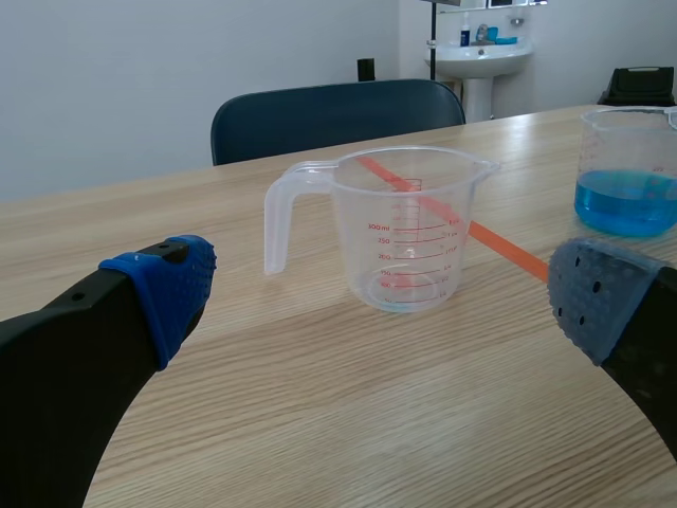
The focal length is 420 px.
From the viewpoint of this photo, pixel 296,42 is 157.9 cm away.
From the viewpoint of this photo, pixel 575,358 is 22.0 cm away.
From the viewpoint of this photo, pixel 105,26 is 123.1 cm away.
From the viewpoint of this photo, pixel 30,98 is 122.2 cm away.
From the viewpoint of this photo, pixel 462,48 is 227.0 cm away.
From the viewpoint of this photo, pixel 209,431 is 19.5 cm away.
